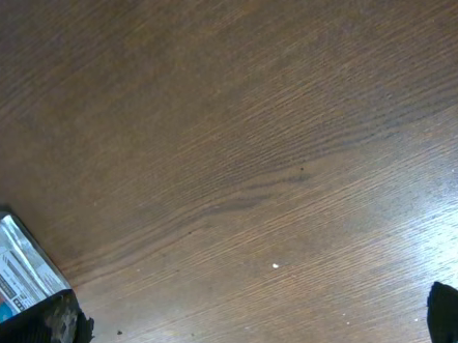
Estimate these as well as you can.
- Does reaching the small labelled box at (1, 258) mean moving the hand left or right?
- Easy: left.
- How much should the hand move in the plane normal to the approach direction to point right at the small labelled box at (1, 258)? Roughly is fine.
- You'd move 21 cm to the left and 11 cm down.
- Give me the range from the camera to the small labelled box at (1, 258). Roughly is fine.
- Depth: 29 cm.
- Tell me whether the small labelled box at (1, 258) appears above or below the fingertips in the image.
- The small labelled box at (1, 258) appears above the fingertips in the image.
